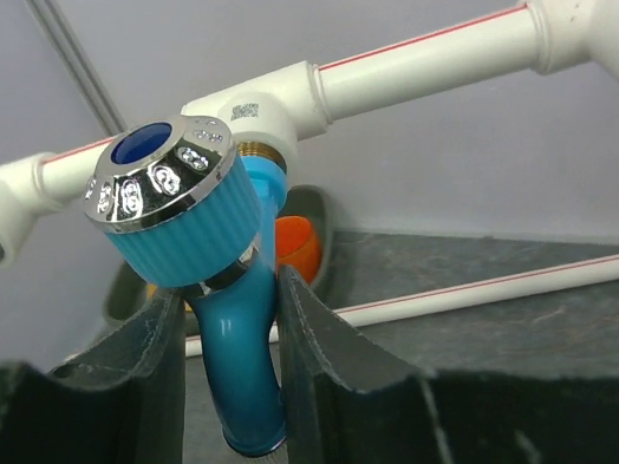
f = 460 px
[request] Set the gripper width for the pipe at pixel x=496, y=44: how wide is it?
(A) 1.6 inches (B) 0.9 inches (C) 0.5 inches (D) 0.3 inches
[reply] (B) 0.9 inches
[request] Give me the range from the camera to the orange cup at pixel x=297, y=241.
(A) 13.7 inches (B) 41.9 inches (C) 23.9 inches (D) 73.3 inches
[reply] (C) 23.9 inches
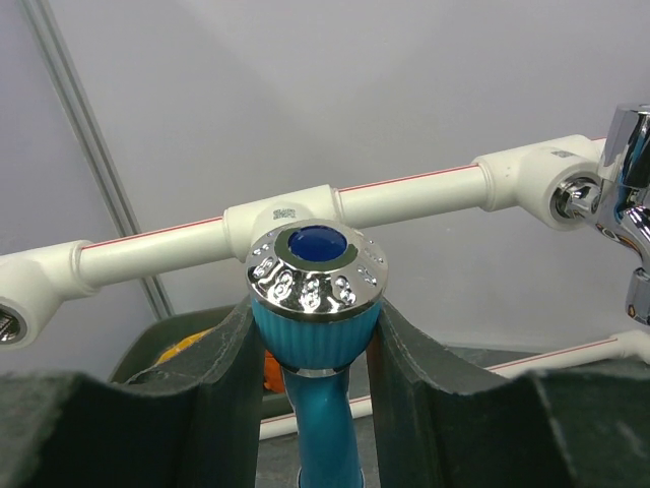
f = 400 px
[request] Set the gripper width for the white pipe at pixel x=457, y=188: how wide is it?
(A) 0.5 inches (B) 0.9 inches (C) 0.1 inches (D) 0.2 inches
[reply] (B) 0.9 inches
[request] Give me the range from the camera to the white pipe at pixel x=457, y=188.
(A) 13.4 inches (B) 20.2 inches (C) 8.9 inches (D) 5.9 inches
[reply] (C) 8.9 inches
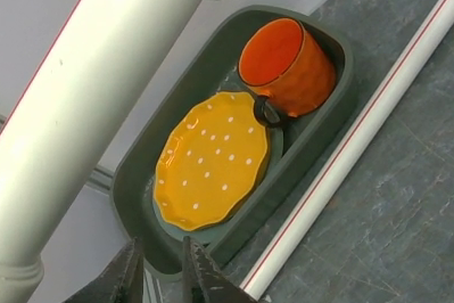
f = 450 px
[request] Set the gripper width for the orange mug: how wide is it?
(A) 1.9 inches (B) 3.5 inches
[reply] (B) 3.5 inches
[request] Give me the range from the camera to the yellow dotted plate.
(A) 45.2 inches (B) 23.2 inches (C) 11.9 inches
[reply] (B) 23.2 inches
